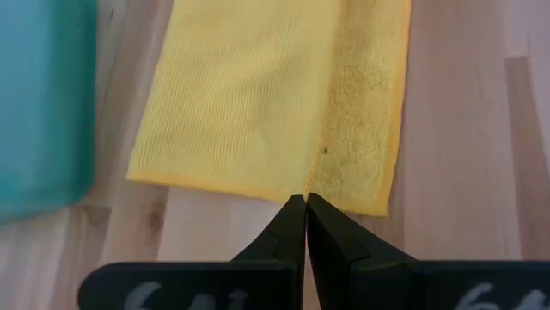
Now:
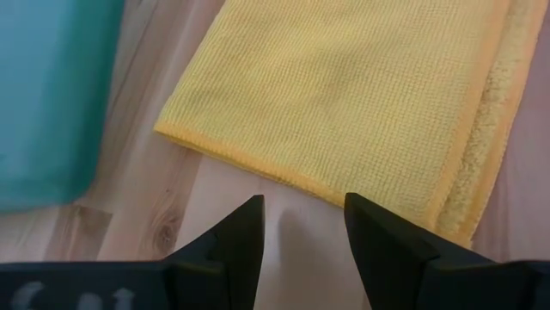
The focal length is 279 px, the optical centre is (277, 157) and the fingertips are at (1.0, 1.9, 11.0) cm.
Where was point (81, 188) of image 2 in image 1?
[83, 190]
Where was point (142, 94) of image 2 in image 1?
[122, 107]
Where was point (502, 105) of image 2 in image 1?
[392, 92]
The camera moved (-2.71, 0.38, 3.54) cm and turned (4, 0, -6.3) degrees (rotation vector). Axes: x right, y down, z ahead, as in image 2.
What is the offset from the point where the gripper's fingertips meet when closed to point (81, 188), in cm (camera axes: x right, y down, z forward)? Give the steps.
Same point in image 1: (83, 190)
Lens distortion: small
Without the rotation = (83, 190) rotated by (-4, 0, 6.3) degrees = (78, 188)
Disparity in x = 78 - 81 = -3 px, too small to triangulate
Depth by eye ≈ 15.5 cm
Right of the camera = (x - centre x) * depth / focal length = (81 - 277) * 15.5 / 279 = -10.9 cm
Down from the camera = (y - centre y) * depth / focal length = (188 - 157) * 15.5 / 279 = 1.7 cm
From the fingertips = (right, down, depth) - fingertips = (-10.9, 1.7, 15.5) - (1.0, 1.9, 11.0) = (-11.9, -0.2, 4.5) cm
Is that point where the fingertips would close? no
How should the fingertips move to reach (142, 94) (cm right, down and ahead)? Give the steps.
Same point in image 1: (122, 107)
Lens distortion: small
Without the rotation = (122, 107) rotated by (-4, 0, 6.3) degrees = (129, 110)
Disparity in y = 110 - 94 = 16 px
Pixels from centre = 110 - 157 = -47 px
Depth = (focal length * move down - pixels from centre * move ahead) / disparity = (279 * 0.38 - (-47) * 3.54) / 16 = (106.02 - (-166.38)) / 16 = 272.4 / 16 = 17.0 cm
Right of the camera = (x - centre x) * depth / focal length = (142 - 277) * 17.0 / 279 = -8.2 cm
Down from the camera = (y - centre y) * depth / focal length = (94 - 157) * 17.0 / 279 = -3.8 cm
From the fingertips = (right, down, depth) - fingertips = (-8.2, -3.8, 17.0) - (1.0, 1.9, 11.0) = (-9.2, -5.7, 6.0) cm
Is that point where the fingertips would close? no
